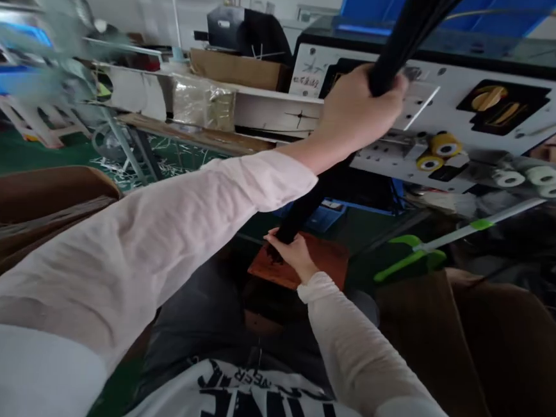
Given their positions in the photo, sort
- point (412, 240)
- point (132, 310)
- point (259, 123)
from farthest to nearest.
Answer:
point (412, 240) → point (259, 123) → point (132, 310)

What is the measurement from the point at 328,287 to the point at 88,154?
244.3 cm

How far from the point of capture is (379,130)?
0.170 m

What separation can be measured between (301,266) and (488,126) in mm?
447

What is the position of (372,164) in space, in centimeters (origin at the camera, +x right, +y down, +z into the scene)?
(20.7, -12.8, 45.4)

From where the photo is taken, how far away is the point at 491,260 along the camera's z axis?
134.3 cm

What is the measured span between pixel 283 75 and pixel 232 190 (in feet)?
1.382

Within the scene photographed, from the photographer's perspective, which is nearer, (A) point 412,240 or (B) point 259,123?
(B) point 259,123

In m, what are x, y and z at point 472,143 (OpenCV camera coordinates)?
(0.336, -0.150, 0.368)

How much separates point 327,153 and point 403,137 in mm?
318

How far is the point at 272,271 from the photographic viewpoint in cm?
55.9

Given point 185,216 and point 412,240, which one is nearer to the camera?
point 185,216

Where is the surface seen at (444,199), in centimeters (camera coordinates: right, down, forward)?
(42.1, -3.2, 53.7)

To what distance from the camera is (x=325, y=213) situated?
3.976 ft

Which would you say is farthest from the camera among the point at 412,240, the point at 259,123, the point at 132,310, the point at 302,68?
the point at 412,240

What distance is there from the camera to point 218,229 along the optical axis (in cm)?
16.5

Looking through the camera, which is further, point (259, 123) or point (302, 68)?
point (259, 123)

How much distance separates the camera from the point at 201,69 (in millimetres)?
441

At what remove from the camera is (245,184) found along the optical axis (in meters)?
0.154

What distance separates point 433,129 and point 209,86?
16.56 inches

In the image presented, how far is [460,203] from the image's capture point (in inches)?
57.65

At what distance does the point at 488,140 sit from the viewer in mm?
361

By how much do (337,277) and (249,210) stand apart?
1.647ft
